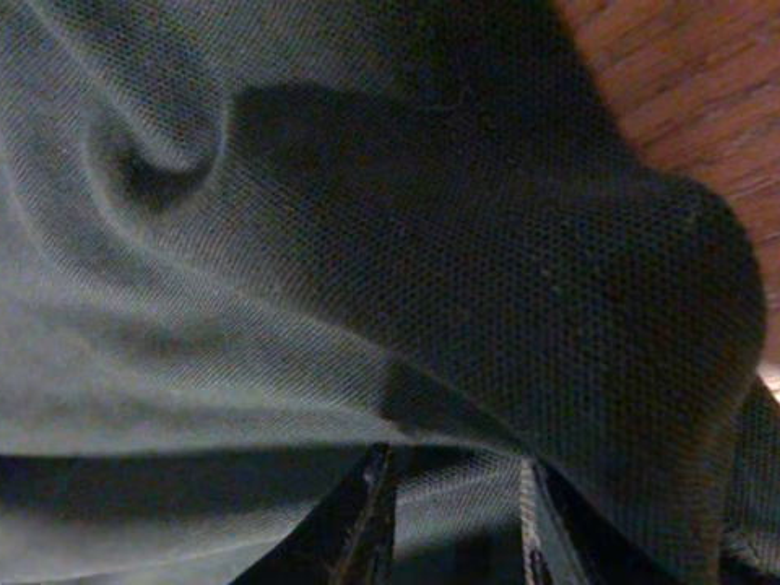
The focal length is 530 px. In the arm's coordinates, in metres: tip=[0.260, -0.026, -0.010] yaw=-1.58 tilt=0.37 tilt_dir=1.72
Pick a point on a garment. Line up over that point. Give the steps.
Garment: pixel (327, 244)
Going straight down, the gripper lands at: (466, 478)
Gap right in the image ≈ -0.018 m
Gap up in the image ≈ 0.046 m
Image right, in the arm's axes = (cos(yaw), sin(yaw)) = (cos(-1.58), sin(-1.58)) = (-0.009, -1.000)
Image up, in the arm's axes = (-sin(yaw), cos(yaw)) = (1.000, -0.009)
Move = gap right · image right + gap up · image up = -0.018 · (-0.009, -1.000) + 0.046 · (1.000, -0.009) = (0.046, 0.018) m
Goal = tip + move = (0.260, -0.026) + (0.046, 0.018) = (0.306, -0.008) m
Distance to move = √(0.046² + 0.018²) = 0.049 m
Lined up already (within 0.02 m)? 0.049 ≥ 0.02, so no
